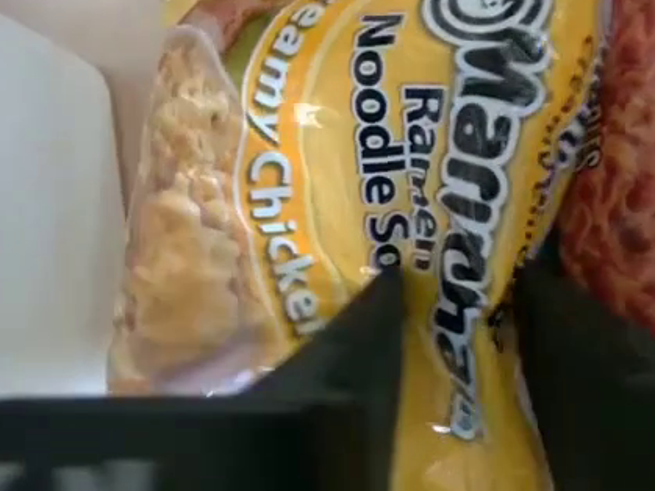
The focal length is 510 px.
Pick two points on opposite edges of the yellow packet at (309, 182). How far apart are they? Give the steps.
Actual size: about 9.0 cm
Endpoints: (141, 161), (551, 214)
Size in pixels = sqrt((551 - 141)^2 + (214 - 161)^2) = 413 px
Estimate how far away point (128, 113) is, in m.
0.167
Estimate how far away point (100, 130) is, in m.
0.171
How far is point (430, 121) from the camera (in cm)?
9.4
